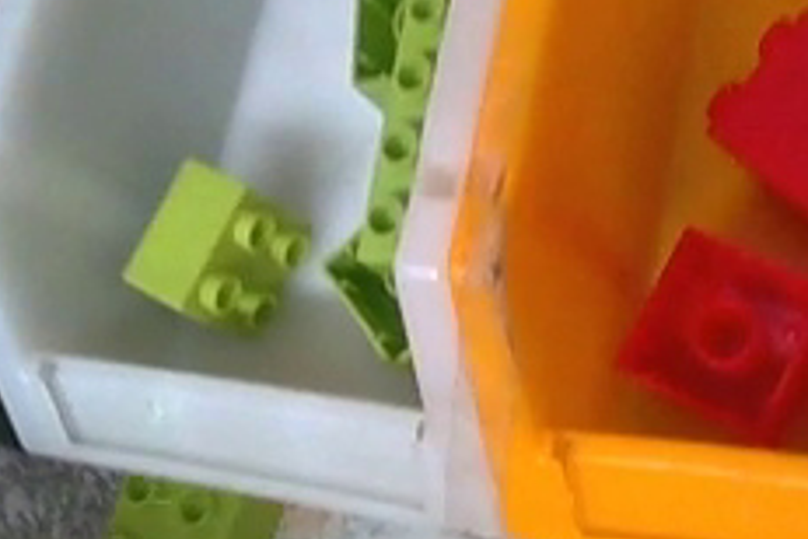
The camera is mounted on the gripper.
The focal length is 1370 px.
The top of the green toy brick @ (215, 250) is 3.5 cm above the tabletop.
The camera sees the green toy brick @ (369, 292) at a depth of 29.8 cm.
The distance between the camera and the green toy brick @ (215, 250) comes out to 30.6 cm.
